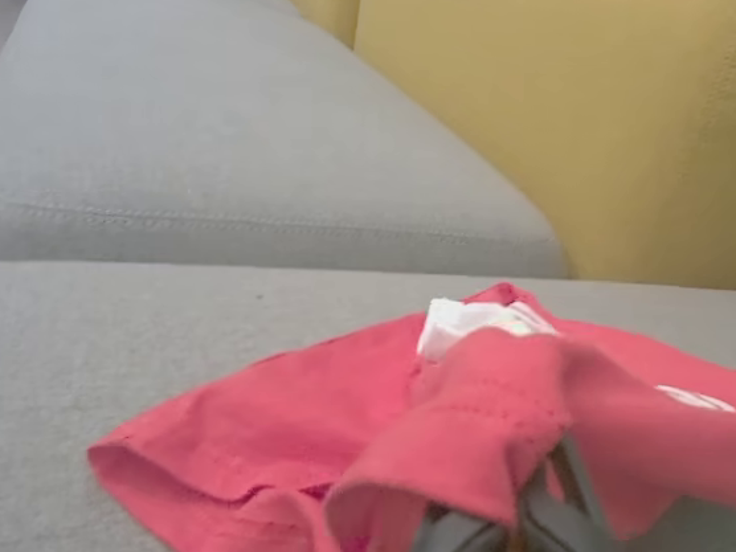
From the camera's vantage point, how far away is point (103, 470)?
0.230 meters

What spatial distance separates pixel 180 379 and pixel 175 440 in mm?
60

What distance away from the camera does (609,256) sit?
698 millimetres

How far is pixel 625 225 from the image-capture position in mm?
678

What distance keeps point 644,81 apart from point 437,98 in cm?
51.0

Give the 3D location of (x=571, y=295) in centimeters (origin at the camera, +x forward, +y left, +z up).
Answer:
(45.0, -14.4, -1.3)

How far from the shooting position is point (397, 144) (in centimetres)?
74.2

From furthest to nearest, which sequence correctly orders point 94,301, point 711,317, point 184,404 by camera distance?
point 711,317 > point 94,301 > point 184,404

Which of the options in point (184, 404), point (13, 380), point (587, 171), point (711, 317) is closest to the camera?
point (184, 404)

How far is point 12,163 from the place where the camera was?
56.4cm

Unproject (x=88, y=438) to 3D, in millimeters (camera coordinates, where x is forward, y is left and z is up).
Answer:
(248, 98, -59)

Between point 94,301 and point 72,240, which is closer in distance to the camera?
point 94,301

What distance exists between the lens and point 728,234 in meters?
0.653

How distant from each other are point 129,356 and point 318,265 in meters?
0.298

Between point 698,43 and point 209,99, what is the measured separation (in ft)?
1.595

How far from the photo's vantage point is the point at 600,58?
725 millimetres

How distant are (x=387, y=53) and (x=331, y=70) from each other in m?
0.408

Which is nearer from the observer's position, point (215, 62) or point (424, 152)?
point (424, 152)

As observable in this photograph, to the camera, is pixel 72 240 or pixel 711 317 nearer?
pixel 711 317

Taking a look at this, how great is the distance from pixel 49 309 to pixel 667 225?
1.840 ft

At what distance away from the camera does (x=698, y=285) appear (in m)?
0.674

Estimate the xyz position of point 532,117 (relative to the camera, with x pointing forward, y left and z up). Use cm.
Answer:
(85.1, -21.4, 20.8)

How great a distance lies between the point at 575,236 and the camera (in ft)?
2.443
